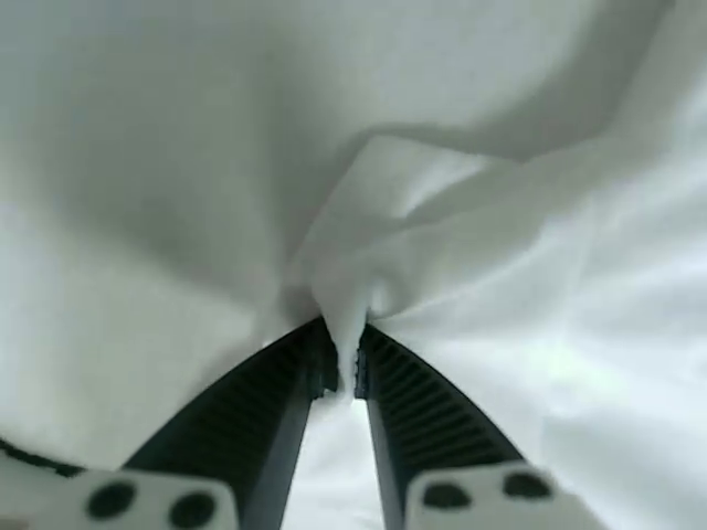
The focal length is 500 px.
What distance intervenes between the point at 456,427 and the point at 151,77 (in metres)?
0.08

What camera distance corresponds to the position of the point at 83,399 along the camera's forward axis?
0.449 feet

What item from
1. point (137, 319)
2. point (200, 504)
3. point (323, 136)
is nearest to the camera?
point (200, 504)

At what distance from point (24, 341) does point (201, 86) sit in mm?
87

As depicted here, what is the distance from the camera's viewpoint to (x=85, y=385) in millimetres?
134

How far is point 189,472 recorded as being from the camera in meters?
0.08

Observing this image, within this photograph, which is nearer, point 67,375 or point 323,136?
point 323,136

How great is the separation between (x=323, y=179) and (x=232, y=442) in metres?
0.05

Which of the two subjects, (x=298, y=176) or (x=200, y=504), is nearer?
(x=200, y=504)

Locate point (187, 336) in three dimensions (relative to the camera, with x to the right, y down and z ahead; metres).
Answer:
(-0.043, 0.017, 0.122)

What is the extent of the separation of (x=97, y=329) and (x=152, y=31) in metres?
0.07

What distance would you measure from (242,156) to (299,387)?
0.163 feet

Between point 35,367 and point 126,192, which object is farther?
point 35,367

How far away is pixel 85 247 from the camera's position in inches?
4.32

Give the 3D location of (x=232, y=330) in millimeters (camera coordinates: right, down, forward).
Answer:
(-32, 16, 120)

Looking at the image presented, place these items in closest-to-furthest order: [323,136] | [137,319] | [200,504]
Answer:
[200,504]
[323,136]
[137,319]

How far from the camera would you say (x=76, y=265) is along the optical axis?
0.11 meters

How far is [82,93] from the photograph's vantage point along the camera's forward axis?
0.09 metres

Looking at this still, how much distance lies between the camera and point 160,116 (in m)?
0.09

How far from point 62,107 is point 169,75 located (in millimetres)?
23

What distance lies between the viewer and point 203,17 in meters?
0.08

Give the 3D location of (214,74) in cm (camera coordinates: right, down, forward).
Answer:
(-2.6, -3.3, 8.6)

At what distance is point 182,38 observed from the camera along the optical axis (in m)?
0.08
